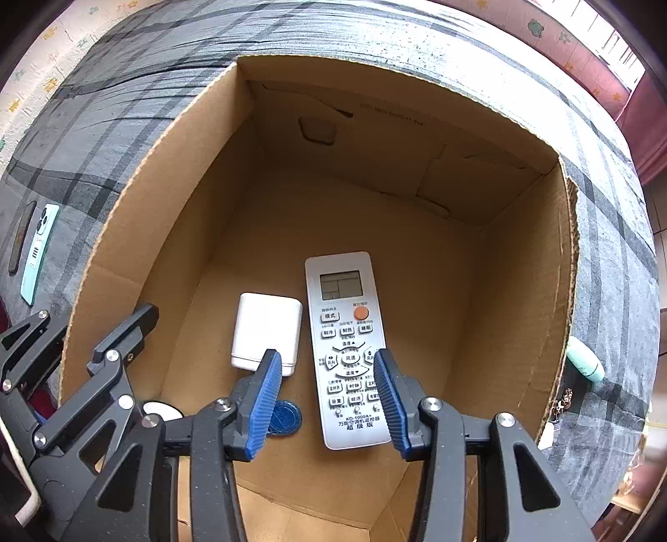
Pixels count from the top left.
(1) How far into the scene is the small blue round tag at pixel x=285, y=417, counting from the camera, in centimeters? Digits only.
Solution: 16.6
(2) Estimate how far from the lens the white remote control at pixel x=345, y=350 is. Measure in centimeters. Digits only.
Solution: 16.0
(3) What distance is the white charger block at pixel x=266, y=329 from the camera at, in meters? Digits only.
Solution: 0.158
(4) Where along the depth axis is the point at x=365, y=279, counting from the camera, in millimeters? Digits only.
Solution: 175
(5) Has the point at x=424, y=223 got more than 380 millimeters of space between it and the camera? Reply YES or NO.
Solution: NO
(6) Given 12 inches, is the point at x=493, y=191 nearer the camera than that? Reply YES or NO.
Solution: YES
